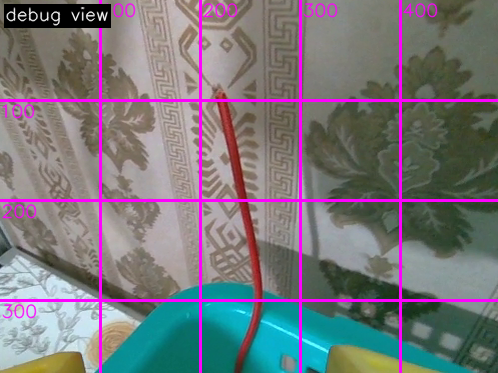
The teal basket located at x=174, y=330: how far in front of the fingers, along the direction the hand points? 2.1 in
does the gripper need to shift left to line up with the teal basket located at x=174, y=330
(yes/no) yes
